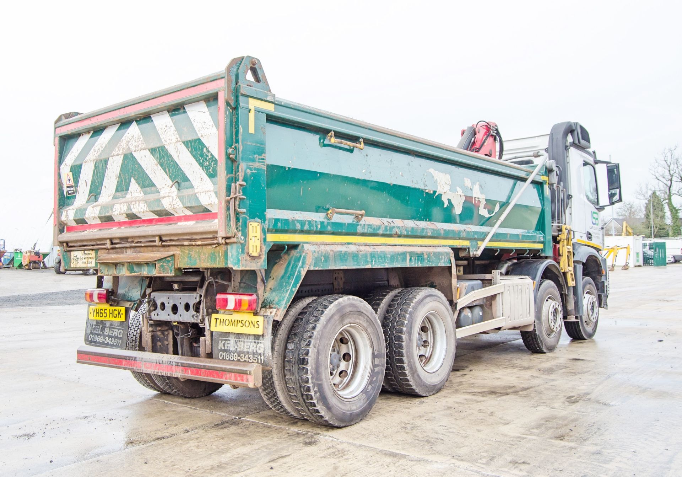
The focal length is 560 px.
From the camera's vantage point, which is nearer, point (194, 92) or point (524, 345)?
point (194, 92)

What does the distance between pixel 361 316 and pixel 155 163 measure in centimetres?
209

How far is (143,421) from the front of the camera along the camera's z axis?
4.67 meters

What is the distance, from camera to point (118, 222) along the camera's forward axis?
4.79m

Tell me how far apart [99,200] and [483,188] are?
4301 mm

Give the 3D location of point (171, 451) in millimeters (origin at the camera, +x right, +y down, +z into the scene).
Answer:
(-1173, 1476, 3885)

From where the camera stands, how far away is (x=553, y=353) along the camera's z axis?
781cm

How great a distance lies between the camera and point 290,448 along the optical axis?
3.91 m

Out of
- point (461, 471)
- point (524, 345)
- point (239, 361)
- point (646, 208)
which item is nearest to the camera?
point (461, 471)

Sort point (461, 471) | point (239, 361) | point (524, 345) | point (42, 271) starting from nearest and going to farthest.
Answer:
point (461, 471) < point (239, 361) < point (524, 345) < point (42, 271)

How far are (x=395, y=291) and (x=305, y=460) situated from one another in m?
2.16

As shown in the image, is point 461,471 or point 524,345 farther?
point 524,345

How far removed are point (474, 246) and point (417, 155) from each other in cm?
147

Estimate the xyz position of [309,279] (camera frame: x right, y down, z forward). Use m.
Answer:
(-0.27, 0.35, 4.85)

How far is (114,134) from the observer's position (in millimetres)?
4930

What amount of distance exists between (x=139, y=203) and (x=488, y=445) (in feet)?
10.7

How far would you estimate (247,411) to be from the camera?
4.97m

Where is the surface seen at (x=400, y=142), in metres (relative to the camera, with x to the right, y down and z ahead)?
(0.58, -0.93, 5.47)

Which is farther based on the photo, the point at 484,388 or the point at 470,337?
the point at 470,337

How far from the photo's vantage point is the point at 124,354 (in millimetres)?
4688

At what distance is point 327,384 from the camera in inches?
166

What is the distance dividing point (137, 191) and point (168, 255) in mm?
758

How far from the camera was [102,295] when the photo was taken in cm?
517
